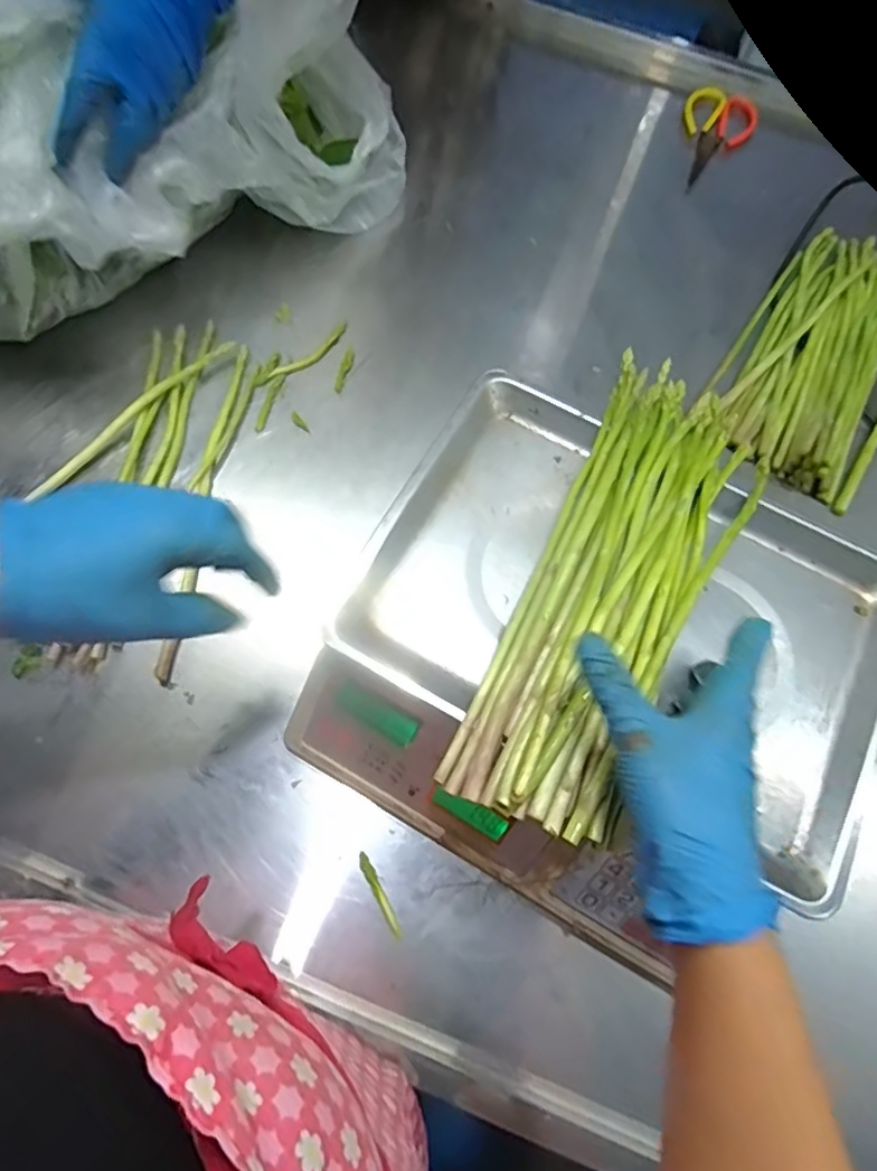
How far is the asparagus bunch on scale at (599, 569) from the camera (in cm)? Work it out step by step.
Opposite edges: (704, 394), (510, 821)
Physical size across the line of sight ≈ 29.4 cm
Size in the image = √((704 - 510)² + (821 - 394)²) = 469 px
Focal length ≈ 630 px
Depth = focal length × physical size / size in the image = 630 × 29.4 / 469 = 39.5 cm
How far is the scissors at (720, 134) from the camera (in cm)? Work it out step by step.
Opposite edges: (691, 93), (690, 190)
Physical size across the line of sight ≈ 11.5 cm
Size in the image = √((691 - 690)² + (190 - 93)²) = 97 px
Depth = focal length × physical size / size in the image = 630 × 11.5 / 97 = 74.7 cm
